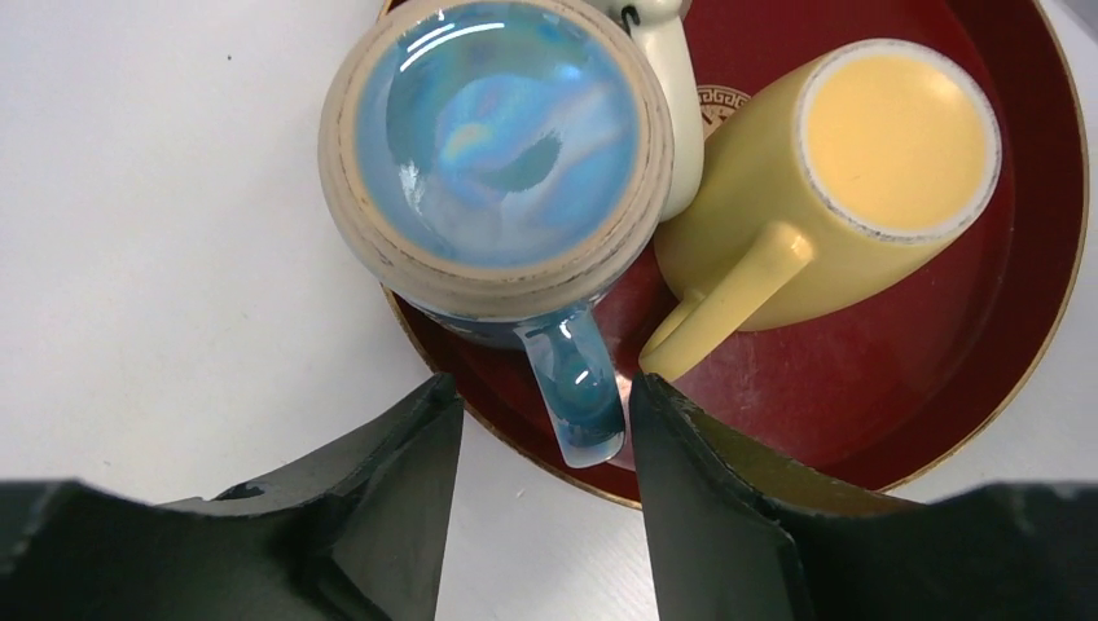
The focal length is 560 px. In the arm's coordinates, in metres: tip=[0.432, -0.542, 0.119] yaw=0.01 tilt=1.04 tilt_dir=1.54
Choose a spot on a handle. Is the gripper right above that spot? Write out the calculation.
Handle: at (566, 348)
Spot straight below the gripper: (551, 384)
Gap right in the image ≈ 0.003 m
Gap up in the image ≈ 0.009 m
Image right, in the arm's axes = (cos(yaw), sin(yaw)) = (cos(0.01), sin(0.01)) = (1.000, 0.010)
Image up, in the arm's axes = (-sin(yaw), cos(yaw)) = (-0.010, 1.000)
Move = gap right × image right + gap up × image up = 0.003 × (1.000, 0.010) + 0.009 × (-0.010, 1.000) = (0.003, 0.009) m
Goal = tip + move = (0.432, -0.542) + (0.003, 0.009) = (0.435, -0.533) m
Distance to move = √(0.003² + 0.009²) = 0.009 m
Lined up (within 0.02 m)? 0.009 < 0.02, so yes
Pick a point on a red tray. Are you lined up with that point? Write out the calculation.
Red tray: at (866, 387)
Spot straight below the gripper: (551, 384)
Gap right in the image ≈ 0.138 m
Gap up in the image ≈ 0.002 m
Image right, in the arm's axes = (cos(yaw), sin(yaw)) = (cos(0.01), sin(0.01)) = (1.000, 0.010)
Image up, in the arm's axes = (-sin(yaw), cos(yaw)) = (-0.010, 1.000)
Move = gap right × image right + gap up × image up = 0.138 × (1.000, 0.010) + 0.002 × (-0.010, 1.000) = (0.138, 0.003) m
Goal = tip + move = (0.432, -0.542) + (0.138, 0.003) = (0.570, -0.539) m
Distance to move = √(0.138² + 0.003²) = 0.138 m
Lined up (within 0.02 m)? 0.138 ≥ 0.02, so no
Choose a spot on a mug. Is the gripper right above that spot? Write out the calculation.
Mug: at (856, 155)
Spot straight below the gripper: (551, 384)
Gap right in the image ≈ 0.077 m
Gap up in the image ≈ 0.057 m
Image right, in the arm's axes = (cos(yaw), sin(yaw)) = (cos(0.01), sin(0.01)) = (1.000, 0.010)
Image up, in the arm's axes = (-sin(yaw), cos(yaw)) = (-0.010, 1.000)
Move = gap right × image right + gap up × image up = 0.077 × (1.000, 0.010) + 0.057 × (-0.010, 1.000) = (0.076, 0.058) m
Goal = tip + move = (0.432, -0.542) + (0.076, 0.058) = (0.508, -0.484) m
Distance to move = √(0.076² + 0.058²) = 0.096 m
Lined up (within 0.02 m)? 0.096 ≥ 0.02, so no
